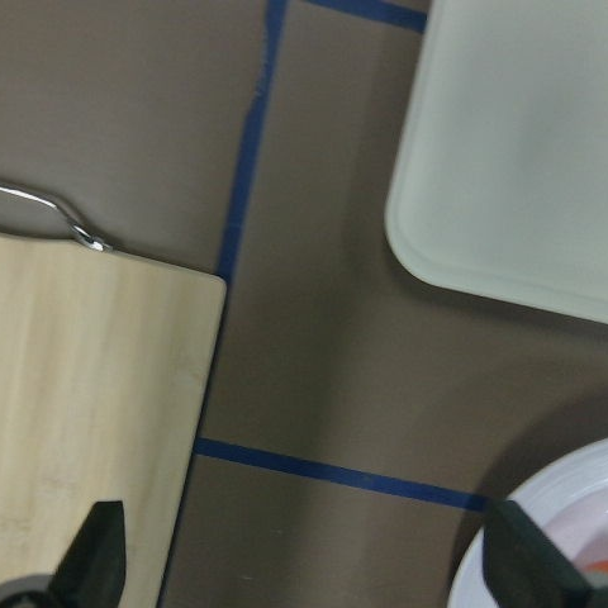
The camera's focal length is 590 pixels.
<question>What forward advance puts the fingertips level with the board at (x=10, y=418) (centimeters)? Roughly is fine. Use a full sentence.</question>
<answer>Measured along the approach axis, the fingertips are short of the board at (x=10, y=418) by 16 centimeters.</answer>
<question>Which way is the board at (x=10, y=418) from the fingertips, left or right, and how far (centimeters)? Roughly is fine. Use a full sentence.</question>
<answer>Laterally, the board at (x=10, y=418) lies away from the gripper tips by 15 centimeters left.</answer>
